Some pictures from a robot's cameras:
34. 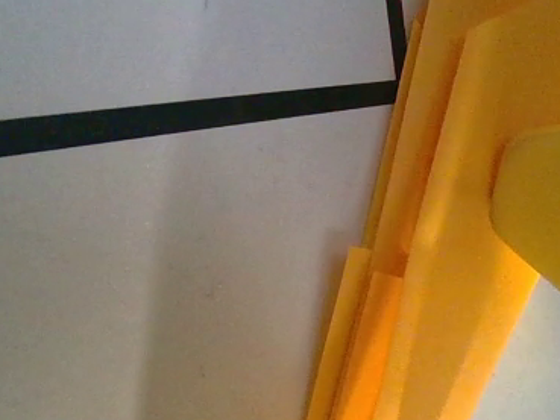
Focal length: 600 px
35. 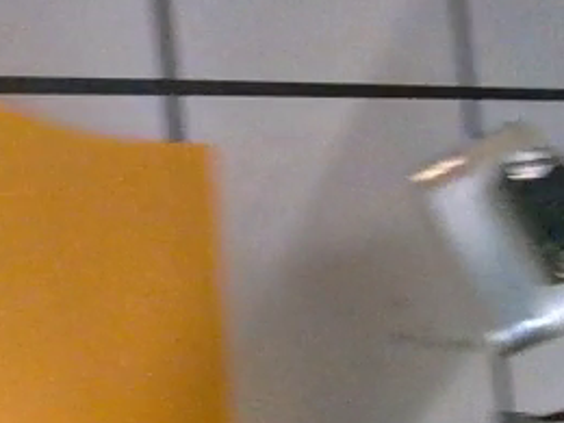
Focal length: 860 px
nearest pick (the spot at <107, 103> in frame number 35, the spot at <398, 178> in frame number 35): The spot at <107, 103> in frame number 35
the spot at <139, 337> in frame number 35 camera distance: 195 mm
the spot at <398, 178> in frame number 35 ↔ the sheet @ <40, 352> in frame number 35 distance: 114 mm
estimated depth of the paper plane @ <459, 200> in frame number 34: 100 mm
